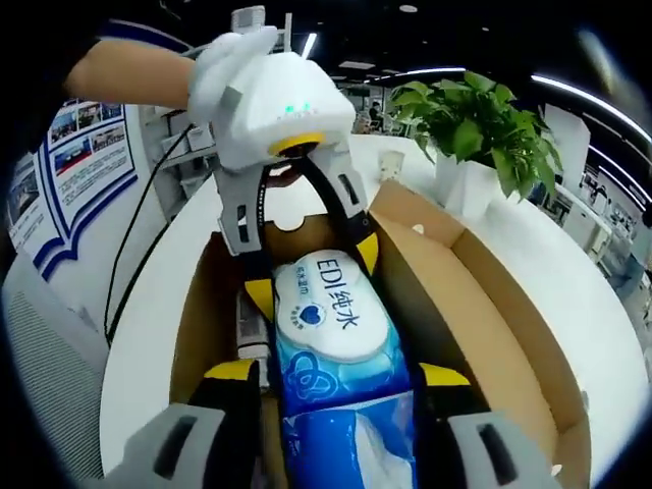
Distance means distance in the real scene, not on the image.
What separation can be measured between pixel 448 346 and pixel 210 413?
0.117m

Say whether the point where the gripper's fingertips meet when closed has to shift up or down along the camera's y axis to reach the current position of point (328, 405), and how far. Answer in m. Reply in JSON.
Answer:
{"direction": "down", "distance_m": 0.029}

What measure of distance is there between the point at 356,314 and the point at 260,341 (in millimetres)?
82

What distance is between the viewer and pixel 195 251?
29.9 centimetres

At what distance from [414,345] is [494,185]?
1.360 feet

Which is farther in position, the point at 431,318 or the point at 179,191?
the point at 179,191

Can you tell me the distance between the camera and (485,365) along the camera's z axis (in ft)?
0.302

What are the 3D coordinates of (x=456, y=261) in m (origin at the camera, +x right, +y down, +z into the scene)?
(0.154, -0.003, 0.242)

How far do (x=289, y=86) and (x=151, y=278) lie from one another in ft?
1.121

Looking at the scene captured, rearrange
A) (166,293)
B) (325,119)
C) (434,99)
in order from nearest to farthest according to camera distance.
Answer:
(325,119), (166,293), (434,99)

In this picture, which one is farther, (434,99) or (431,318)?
(434,99)

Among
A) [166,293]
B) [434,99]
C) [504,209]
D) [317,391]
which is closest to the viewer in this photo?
[317,391]

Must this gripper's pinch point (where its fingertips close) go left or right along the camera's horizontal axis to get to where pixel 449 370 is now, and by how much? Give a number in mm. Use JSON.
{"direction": "right", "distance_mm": 48}

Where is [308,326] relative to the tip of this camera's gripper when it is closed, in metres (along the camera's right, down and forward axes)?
(-0.029, -0.014, 0.008)

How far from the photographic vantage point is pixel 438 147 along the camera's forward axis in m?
0.347

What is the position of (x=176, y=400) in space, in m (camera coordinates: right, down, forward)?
(-0.082, 0.071, 0.071)

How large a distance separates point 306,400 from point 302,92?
0.160 m

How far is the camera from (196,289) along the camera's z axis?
5.05 inches

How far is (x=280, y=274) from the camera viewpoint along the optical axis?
18.0 centimetres

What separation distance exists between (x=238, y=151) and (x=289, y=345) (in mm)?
117

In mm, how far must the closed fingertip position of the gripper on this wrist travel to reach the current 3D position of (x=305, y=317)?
39

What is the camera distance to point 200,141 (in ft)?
4.794

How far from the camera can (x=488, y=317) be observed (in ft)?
0.524

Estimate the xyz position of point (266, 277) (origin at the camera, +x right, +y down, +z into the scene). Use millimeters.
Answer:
(-51, 10, 153)

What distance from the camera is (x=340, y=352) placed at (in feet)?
0.401

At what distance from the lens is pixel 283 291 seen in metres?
0.161

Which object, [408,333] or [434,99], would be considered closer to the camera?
[408,333]
